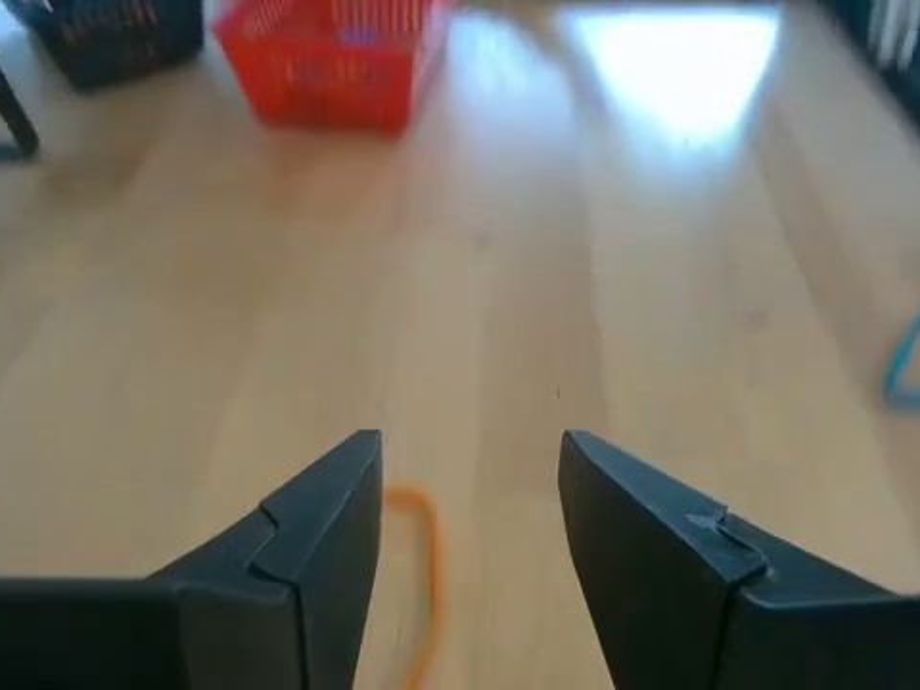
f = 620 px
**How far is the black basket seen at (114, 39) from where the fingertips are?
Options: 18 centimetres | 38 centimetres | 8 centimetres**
38 centimetres

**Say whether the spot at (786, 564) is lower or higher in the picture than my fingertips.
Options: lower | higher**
lower

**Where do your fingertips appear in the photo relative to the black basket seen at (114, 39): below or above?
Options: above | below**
below

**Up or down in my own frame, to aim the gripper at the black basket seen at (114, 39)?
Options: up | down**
up

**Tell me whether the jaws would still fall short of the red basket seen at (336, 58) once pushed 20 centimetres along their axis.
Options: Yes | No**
Yes

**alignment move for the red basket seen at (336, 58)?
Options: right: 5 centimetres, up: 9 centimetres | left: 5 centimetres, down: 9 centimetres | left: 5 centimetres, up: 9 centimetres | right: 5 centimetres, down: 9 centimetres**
left: 5 centimetres, up: 9 centimetres

